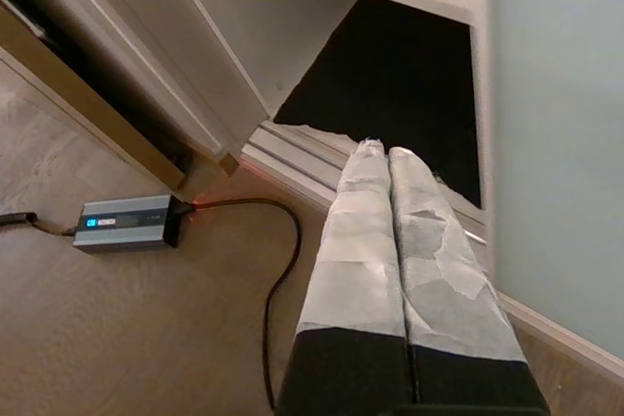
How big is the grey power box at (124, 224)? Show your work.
Physical span ~ 23.8 cm
Edges: (77, 229), (182, 219)
Span in the image = sqrt((182 - 77)**2 + (229 - 219)**2) = 105 px
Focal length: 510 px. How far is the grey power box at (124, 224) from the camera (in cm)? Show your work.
Depth = focal length * physical span / span in the image = 510 * 23.8 / 105 = 115.6 cm
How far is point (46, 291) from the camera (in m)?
1.124
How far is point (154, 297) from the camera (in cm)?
104.6
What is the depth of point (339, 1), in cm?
104.6
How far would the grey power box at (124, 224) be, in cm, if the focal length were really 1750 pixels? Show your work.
Depth = focal length * physical span / span in the image = 1750 * 23.8 / 105 = 396.7 cm
